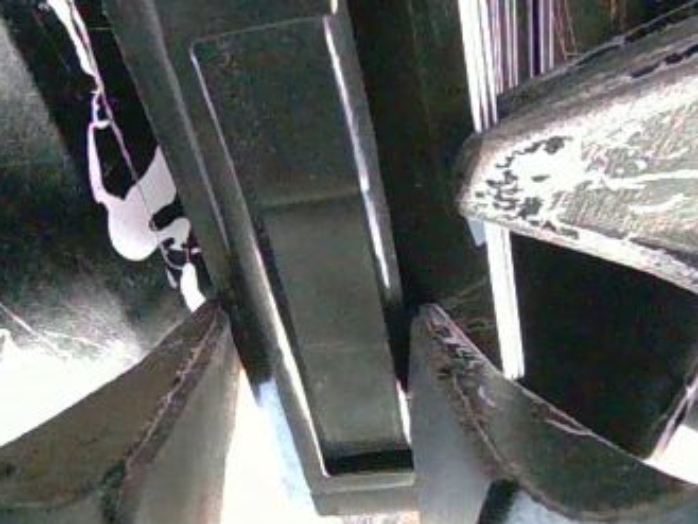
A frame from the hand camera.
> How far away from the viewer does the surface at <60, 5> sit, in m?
0.119 m.
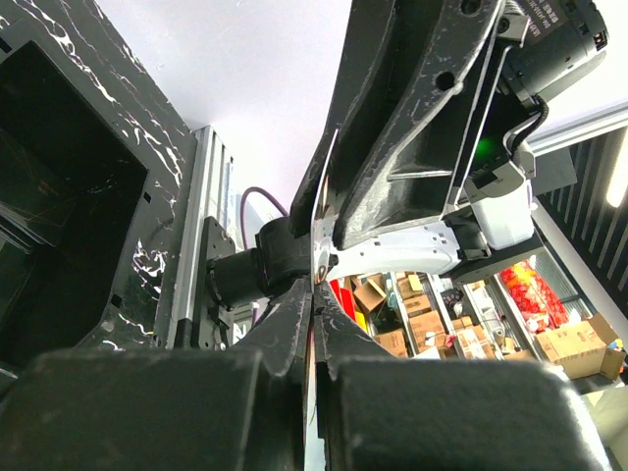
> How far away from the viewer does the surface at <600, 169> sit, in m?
3.289 m.
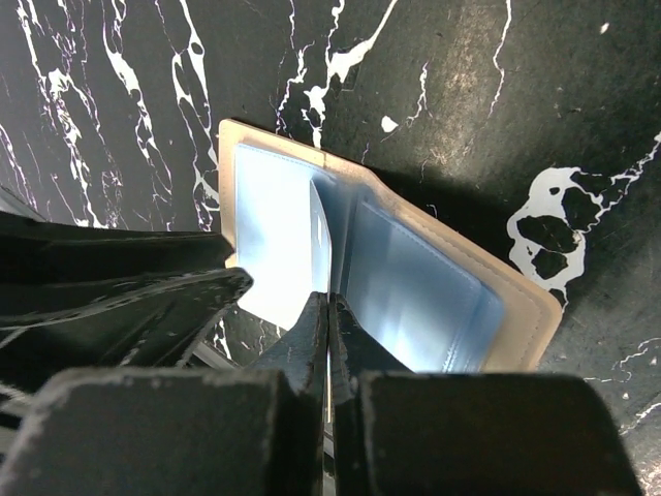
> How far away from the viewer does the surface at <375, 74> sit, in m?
0.134 m.
